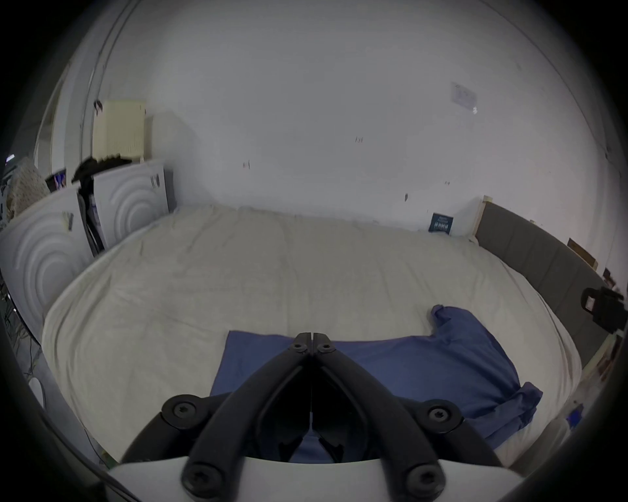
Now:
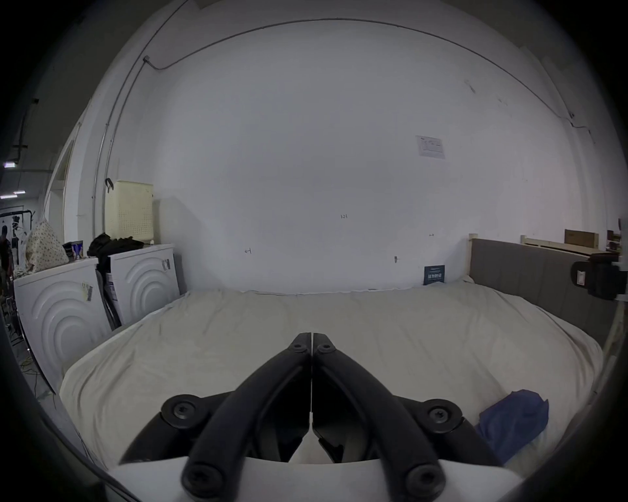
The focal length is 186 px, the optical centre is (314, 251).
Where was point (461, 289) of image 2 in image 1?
[467, 247]
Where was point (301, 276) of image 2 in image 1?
[303, 196]
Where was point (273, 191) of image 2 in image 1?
[284, 100]
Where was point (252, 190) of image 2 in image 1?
[260, 98]
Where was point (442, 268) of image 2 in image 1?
[450, 220]
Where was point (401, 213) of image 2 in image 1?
[422, 152]
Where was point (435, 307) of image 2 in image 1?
[441, 255]
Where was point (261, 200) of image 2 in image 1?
[269, 109]
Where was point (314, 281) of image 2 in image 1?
[316, 203]
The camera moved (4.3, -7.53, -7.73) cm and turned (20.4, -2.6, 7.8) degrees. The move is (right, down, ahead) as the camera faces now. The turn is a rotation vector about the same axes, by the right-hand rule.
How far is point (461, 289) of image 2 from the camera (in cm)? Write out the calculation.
Same point in image 1: (467, 247)
Lens distortion: too large to triangulate
Depth by eye ≈ 76.5 cm
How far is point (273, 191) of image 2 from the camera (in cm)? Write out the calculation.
Same point in image 1: (284, 100)
Lens distortion: too large to triangulate
Depth by eye ≈ 96.6 cm
